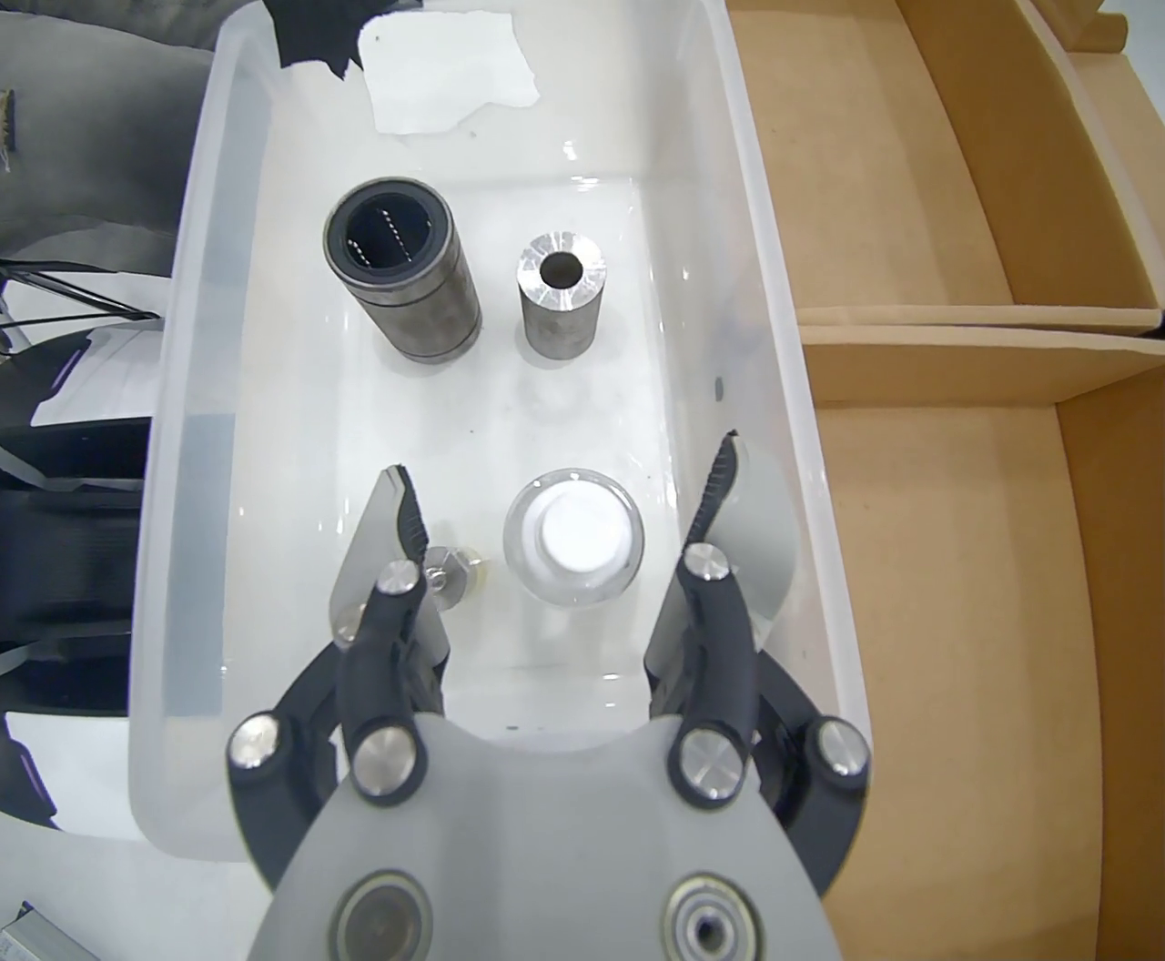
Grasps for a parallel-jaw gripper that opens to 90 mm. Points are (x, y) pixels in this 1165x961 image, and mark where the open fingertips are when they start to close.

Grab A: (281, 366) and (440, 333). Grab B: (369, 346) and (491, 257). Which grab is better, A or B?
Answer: B

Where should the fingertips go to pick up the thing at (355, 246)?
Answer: [[336, 294], [490, 262]]

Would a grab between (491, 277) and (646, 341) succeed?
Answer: No

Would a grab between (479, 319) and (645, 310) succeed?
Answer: No

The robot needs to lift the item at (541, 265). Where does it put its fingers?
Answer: [[504, 307], [620, 309]]

